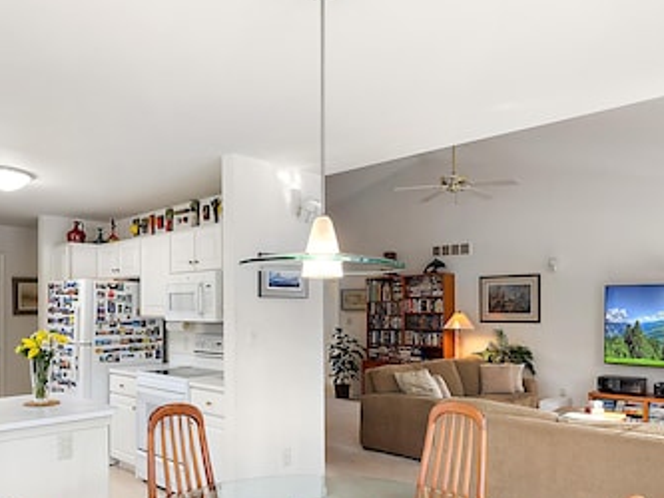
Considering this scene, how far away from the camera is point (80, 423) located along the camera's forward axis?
2915mm

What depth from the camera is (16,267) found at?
22.2ft

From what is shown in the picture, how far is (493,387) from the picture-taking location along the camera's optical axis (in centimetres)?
686

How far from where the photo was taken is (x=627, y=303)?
669 centimetres

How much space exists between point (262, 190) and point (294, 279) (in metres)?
0.65

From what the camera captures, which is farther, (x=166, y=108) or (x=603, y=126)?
(x=603, y=126)

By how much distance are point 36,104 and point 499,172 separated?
6.03 metres

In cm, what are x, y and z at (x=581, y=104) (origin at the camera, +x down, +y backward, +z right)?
(-68, -310, 120)

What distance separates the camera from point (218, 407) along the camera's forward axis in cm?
399

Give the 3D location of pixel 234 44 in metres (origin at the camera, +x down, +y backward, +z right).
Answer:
(-0.77, -2.42, -0.38)

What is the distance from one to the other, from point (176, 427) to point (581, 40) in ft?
7.44

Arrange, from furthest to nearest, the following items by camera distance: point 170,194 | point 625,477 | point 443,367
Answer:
point 443,367, point 170,194, point 625,477

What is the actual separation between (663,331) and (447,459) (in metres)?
4.97

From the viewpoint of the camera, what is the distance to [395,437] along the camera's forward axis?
220 inches

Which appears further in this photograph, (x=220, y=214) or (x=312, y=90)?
(x=220, y=214)

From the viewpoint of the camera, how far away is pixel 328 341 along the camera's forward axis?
9.54 meters

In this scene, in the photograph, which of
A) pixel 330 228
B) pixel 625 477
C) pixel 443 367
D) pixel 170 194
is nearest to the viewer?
pixel 330 228

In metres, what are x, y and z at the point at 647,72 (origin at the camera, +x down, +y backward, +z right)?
(-0.73, -2.70, 1.32)

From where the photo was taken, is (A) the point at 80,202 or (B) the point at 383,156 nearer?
(B) the point at 383,156

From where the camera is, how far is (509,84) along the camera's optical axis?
2861 millimetres

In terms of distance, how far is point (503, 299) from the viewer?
780cm

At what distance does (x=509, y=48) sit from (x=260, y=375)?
8.18 feet

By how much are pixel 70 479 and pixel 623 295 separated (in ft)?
19.4
